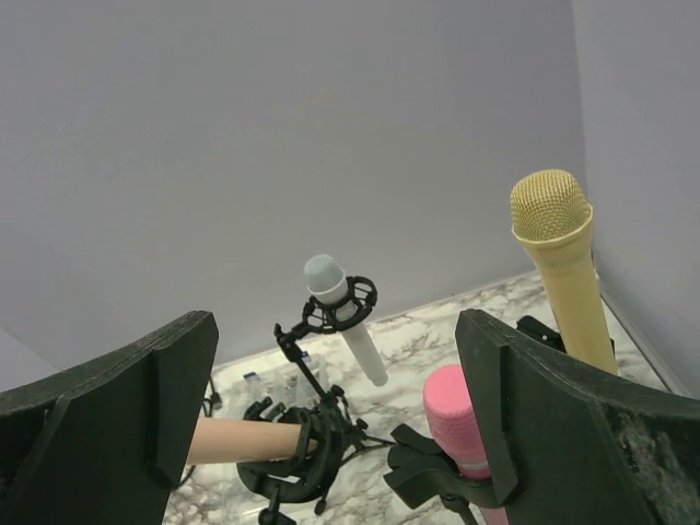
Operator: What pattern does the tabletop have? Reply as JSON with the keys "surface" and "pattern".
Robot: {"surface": "tabletop", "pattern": "marbled, white with grey-brown veins"}
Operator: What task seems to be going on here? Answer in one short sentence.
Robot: A gripper seems to be picking up microphones or placing them in the holders of a stand.
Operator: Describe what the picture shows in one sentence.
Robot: Between two dark gripper fingers, several pastel-coloured microphones, some held in black clips, are seen over a marble-look table in front of plain grey walls.
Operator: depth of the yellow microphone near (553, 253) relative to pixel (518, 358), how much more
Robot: 176mm
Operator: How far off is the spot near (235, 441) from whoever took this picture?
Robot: 342mm
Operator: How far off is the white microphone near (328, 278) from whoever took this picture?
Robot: 514mm
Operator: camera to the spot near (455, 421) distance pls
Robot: 245mm
